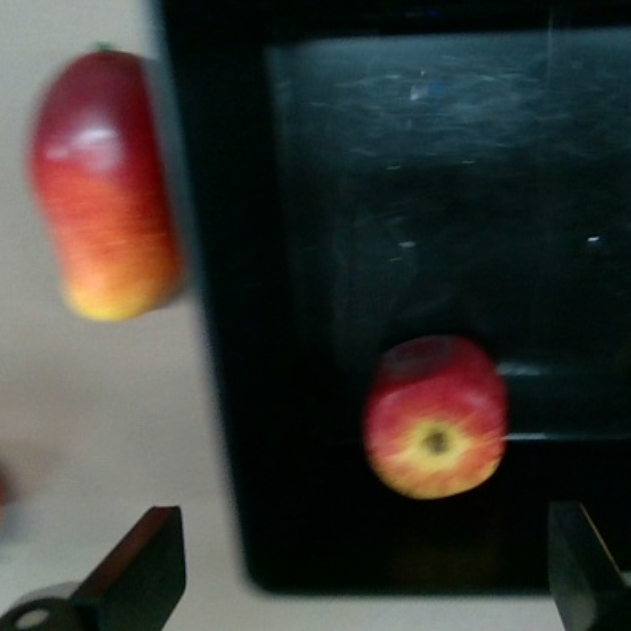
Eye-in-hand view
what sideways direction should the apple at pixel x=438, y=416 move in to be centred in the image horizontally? left
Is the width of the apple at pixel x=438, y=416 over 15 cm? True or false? false
